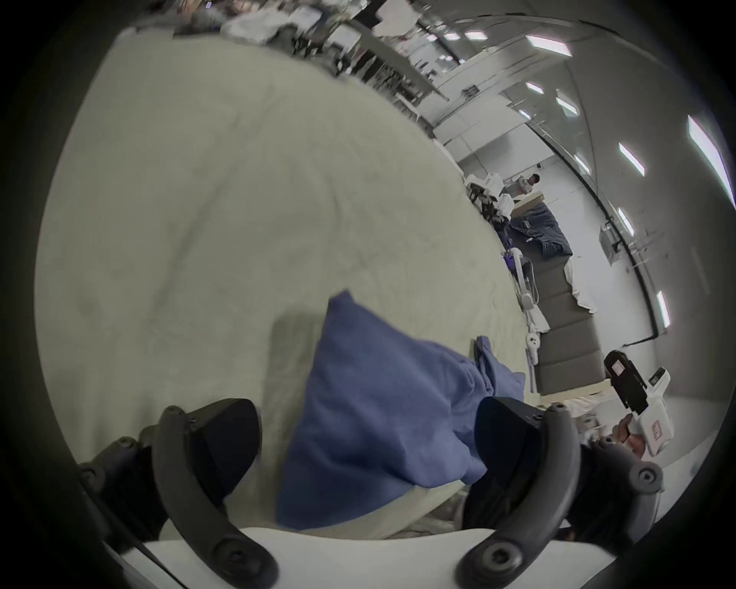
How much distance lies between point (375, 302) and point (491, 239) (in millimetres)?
811

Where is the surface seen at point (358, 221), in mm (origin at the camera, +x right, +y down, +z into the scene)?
(-10, -75, 213)

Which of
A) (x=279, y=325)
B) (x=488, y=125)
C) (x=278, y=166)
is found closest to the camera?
(x=279, y=325)

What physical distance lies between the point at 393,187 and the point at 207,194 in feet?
0.848

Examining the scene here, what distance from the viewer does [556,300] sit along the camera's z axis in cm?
83.5

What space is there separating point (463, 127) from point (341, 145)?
4942 mm

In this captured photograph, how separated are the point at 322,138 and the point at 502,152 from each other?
408.0 cm

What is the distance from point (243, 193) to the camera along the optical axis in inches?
5.24

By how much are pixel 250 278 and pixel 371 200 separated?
0.589 ft

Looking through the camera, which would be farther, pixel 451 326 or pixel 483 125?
pixel 483 125

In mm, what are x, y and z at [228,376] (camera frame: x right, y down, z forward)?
(-72, 42, 92)

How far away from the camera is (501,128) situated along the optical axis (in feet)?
8.376

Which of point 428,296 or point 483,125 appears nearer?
point 428,296

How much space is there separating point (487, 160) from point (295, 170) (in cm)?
415.2

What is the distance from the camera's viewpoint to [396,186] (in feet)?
1.030

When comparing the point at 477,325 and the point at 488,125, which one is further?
the point at 488,125

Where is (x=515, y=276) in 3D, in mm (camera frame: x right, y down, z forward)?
(669, -85, 847)

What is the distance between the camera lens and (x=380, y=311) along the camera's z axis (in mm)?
188

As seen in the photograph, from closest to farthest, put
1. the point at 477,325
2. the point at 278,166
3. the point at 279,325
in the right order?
the point at 279,325 < the point at 278,166 < the point at 477,325

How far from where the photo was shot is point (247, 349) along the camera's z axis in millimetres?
104

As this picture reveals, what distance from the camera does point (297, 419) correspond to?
0.108 metres

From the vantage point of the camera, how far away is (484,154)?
9.820 feet

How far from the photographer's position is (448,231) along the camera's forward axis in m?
0.402
